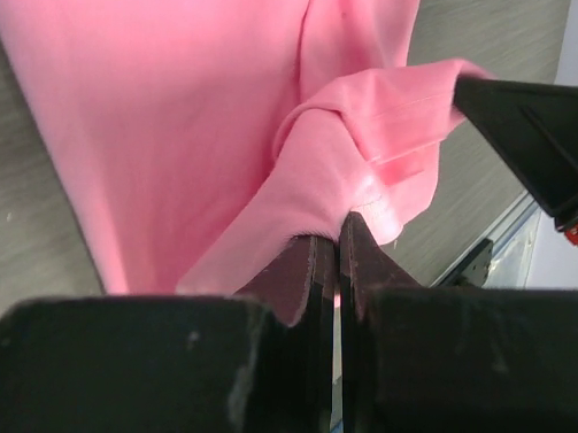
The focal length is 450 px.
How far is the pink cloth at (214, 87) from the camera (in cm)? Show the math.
Physical span ≈ 17.2 cm
Opposite edges: (22, 87), (452, 87)
Span in pixels = 452 − 22 = 430 px
Distance from the camera = focal length × physical span / span in pixels = 450 × 17.2 / 430 = 18.0 cm
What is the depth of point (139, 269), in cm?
19.9
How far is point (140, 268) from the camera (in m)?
0.199
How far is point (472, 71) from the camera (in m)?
0.228
